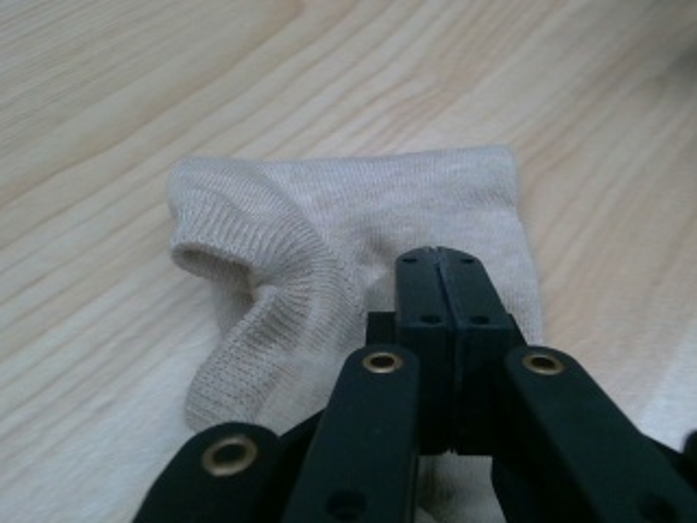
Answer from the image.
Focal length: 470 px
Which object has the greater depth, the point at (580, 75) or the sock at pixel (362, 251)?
point at (580, 75)
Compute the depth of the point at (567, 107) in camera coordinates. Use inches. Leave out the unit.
6.0
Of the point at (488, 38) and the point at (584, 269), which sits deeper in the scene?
point at (488, 38)
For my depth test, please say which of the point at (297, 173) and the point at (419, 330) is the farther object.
point at (297, 173)
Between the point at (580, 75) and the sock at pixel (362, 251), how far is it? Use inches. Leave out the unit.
4.7
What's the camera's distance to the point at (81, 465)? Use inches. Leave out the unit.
4.0
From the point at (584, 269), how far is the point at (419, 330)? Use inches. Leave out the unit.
2.8
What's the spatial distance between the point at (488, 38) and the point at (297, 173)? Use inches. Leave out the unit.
4.3
